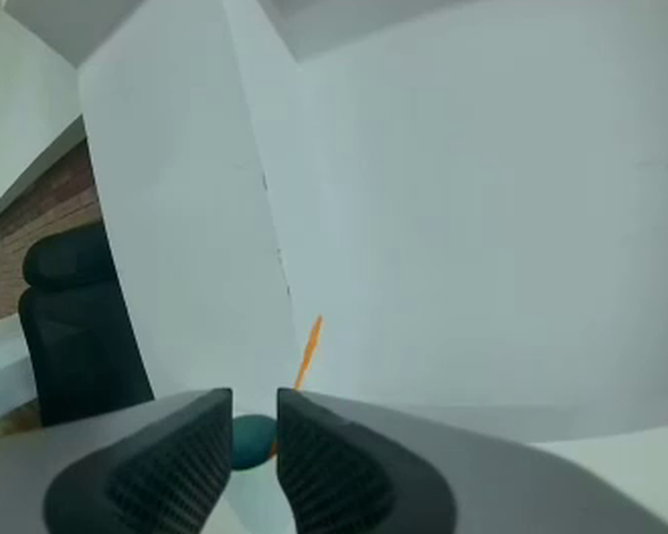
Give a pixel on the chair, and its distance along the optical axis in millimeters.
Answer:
[81, 318], 642 millimeters

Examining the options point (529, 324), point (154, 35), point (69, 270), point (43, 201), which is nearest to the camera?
point (154, 35)

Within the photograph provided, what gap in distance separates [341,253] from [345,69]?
1.007 feet

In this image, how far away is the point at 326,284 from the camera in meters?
0.48

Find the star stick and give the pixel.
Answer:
[310, 346]

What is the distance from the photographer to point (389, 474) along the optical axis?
0.211ft

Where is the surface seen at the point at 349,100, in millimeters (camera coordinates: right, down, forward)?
(34, -267, 459)

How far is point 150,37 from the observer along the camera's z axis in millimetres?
337

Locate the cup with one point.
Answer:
(252, 441)

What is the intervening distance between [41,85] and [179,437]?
1.08 metres

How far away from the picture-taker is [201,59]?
32.5cm

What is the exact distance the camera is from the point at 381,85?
0.44m

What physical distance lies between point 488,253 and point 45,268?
3.396 ft

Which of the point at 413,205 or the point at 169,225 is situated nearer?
the point at 169,225

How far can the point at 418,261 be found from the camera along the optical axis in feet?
1.64

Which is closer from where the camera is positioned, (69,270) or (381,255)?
(381,255)

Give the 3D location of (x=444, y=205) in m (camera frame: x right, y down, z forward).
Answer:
(0.169, -0.091, 0.463)

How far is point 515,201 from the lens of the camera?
0.43 metres

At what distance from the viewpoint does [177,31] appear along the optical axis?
322mm

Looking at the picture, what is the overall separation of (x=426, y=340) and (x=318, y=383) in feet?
0.67
